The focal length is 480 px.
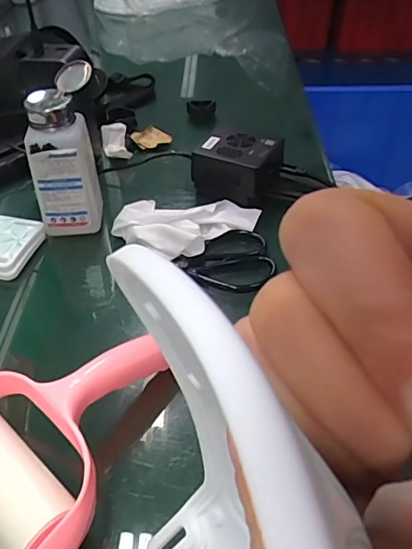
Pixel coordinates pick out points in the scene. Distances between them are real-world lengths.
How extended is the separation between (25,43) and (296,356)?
765mm

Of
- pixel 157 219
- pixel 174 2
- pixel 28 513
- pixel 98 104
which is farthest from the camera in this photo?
pixel 174 2

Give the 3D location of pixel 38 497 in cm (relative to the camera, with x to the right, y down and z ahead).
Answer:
(-9.0, 11.9, 25.2)

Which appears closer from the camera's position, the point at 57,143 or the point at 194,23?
the point at 57,143

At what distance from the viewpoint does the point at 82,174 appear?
1.414ft

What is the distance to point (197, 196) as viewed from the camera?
0.529 meters

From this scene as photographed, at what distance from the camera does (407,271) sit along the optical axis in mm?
81

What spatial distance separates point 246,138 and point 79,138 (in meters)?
0.179

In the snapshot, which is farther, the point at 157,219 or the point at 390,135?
the point at 390,135

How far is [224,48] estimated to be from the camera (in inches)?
47.19

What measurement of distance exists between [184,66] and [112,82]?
533mm

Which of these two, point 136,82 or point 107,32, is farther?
point 107,32

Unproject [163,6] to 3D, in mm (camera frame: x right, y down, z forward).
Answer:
(-91, -567, 1028)

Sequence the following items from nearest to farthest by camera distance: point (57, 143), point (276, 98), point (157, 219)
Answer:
point (57, 143)
point (157, 219)
point (276, 98)

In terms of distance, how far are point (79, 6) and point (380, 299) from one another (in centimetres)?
135.0

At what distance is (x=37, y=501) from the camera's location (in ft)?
0.817

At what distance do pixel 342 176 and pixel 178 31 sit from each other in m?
0.553

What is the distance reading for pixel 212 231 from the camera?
467mm

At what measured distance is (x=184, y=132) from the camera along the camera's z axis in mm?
643

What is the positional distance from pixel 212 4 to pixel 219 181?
0.796 m

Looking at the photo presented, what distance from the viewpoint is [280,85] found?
1275 mm

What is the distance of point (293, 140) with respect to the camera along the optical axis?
0.610 metres

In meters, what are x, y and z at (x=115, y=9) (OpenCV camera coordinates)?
(-0.190, -0.550, 1.003)
